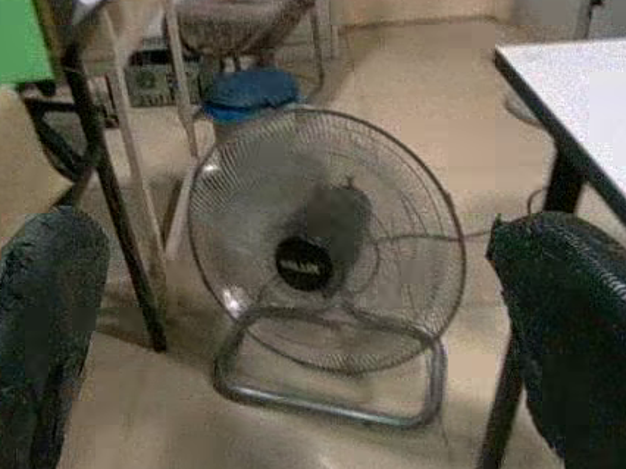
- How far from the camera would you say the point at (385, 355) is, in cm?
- 94.2 cm
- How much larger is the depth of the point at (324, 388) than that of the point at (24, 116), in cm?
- 53.5 cm
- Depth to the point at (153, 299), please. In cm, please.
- 107.4 cm
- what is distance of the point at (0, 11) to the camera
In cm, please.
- 49.7 cm
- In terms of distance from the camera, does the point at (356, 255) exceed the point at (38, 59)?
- yes
